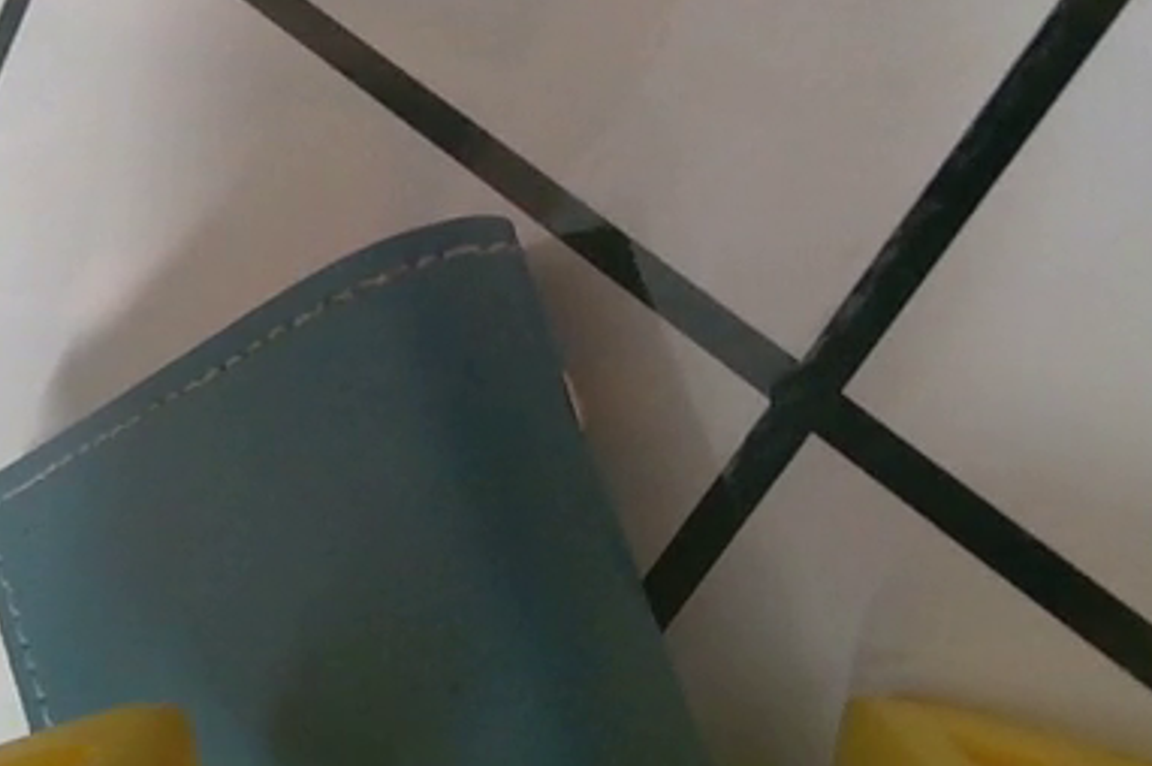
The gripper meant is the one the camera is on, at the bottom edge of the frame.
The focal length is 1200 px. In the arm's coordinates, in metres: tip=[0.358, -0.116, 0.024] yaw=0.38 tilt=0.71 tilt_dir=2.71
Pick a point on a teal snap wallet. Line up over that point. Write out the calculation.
Teal snap wallet: at (375, 553)
Spot straight below the gripper: (516, 763)
Error right in the image ≈ -0.009 m
Error up in the image ≈ 0.017 m
Image right, in the arm's axes = (cos(yaw), sin(yaw)) = (cos(0.38), sin(0.38)) = (0.929, 0.371)
Image up, in the arm's axes = (-sin(yaw), cos(yaw)) = (-0.371, 0.929)
Move = error right × image right + error up × image up = -0.009 × (0.929, 0.371) + 0.017 × (-0.371, 0.929) = (-0.015, 0.012) m
Goal = tip + move = (0.358, -0.116) + (-0.015, 0.012) = (0.343, -0.104) m
Length of the move = √((-0.015)² + 0.012²) = 0.019 m
Lined up to begin with (within 0.02 m)? 0.019 < 0.02, so yes
